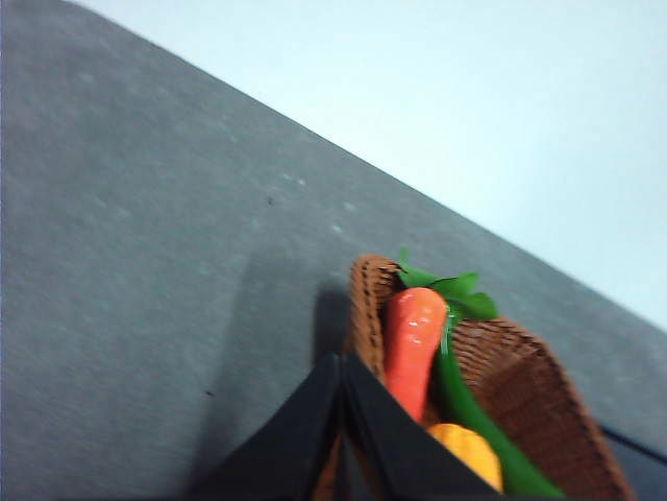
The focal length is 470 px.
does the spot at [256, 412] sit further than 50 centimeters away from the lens no
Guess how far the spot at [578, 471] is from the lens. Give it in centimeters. 31.6 centimeters
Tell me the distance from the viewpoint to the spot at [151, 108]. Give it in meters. 0.503 meters
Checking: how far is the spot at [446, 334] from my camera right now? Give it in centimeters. 34.7 centimeters
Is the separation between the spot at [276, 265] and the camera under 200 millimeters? no
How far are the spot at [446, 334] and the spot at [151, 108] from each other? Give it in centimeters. 38.4 centimeters
